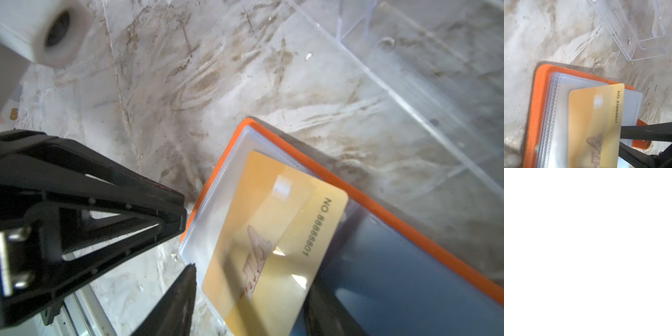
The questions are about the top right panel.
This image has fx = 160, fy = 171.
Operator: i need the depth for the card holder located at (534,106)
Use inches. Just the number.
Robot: 3.6
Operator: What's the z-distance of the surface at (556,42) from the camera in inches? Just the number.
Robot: 4.1
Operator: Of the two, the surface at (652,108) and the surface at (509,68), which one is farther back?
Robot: surface at (652,108)
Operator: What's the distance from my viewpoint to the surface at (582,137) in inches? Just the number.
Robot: 4.2
